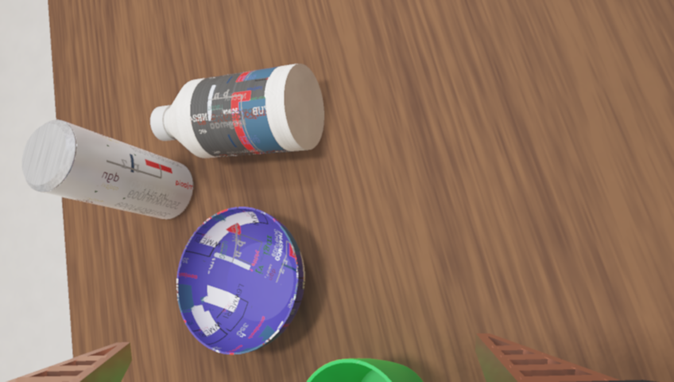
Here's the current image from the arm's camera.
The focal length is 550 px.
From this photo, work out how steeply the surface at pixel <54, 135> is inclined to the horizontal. 0 deg
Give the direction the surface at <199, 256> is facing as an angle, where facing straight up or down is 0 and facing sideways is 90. 64 deg
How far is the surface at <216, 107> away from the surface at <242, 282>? 14 cm
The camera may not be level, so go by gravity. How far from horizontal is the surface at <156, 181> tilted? 90 deg
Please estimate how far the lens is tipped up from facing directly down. 28 deg
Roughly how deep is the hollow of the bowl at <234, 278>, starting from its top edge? 3 cm
